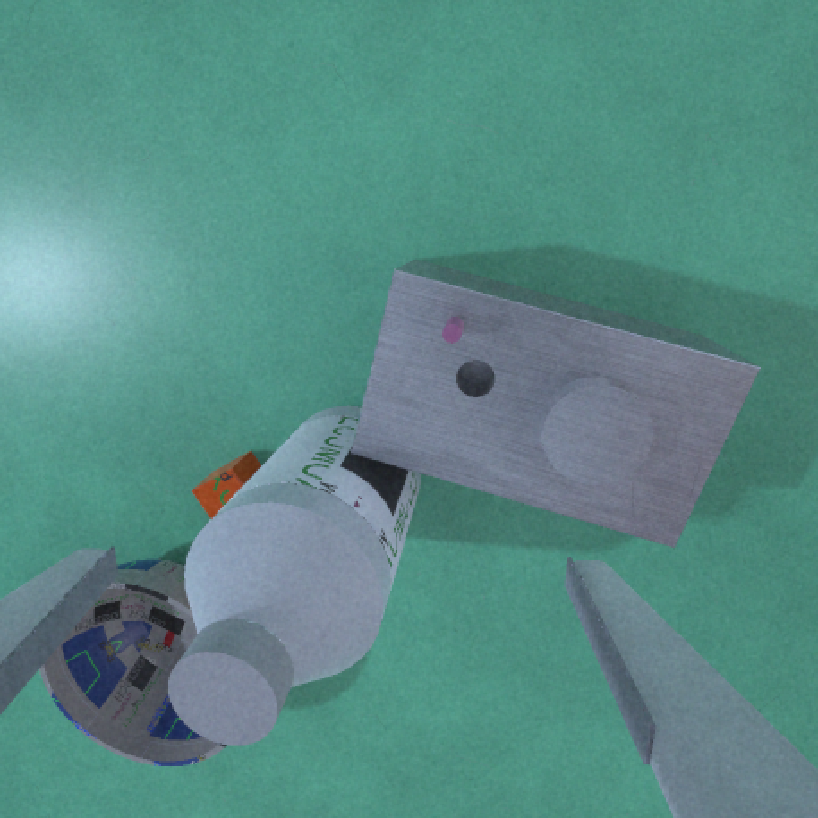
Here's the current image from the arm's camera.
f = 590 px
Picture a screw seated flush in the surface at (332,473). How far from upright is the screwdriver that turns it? About 90°.
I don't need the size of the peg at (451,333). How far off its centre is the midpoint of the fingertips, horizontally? About 31 mm.
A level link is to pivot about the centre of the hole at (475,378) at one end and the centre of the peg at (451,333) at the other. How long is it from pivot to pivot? About 20 mm.
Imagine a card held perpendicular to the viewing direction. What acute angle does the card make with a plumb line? About 71°.
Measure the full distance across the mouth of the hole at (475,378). About 13 mm.
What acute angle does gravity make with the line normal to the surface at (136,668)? About 54°.
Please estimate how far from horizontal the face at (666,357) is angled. About 0°.
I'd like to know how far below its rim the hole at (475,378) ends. About 19 mm.
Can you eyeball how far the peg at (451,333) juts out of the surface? About 16 mm.
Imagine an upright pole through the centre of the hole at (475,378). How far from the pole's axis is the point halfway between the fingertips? About 24 mm.
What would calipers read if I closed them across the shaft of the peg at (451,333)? About 6 mm.
